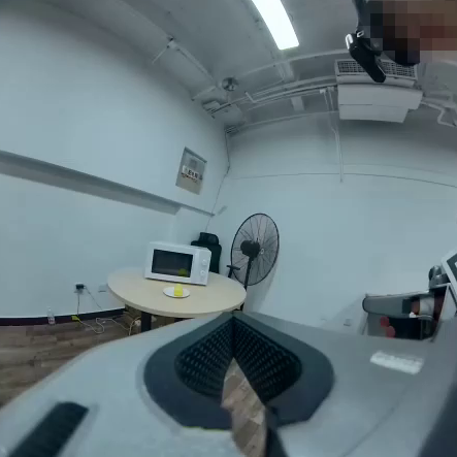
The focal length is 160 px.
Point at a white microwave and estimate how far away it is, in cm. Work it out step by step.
Pixel: (176, 263)
Edge pixels: (146, 259), (208, 267)
Size in the image = sqrt((208 - 146)**2 + (267 - 259)**2) = 63 px
Real size ~ 43.4 cm
Depth = focal length * real size / size in the image = 160 * 43.4 / 63 = 110.2 cm
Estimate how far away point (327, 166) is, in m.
1.699
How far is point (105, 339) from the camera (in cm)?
109.9
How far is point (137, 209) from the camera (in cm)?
166.2
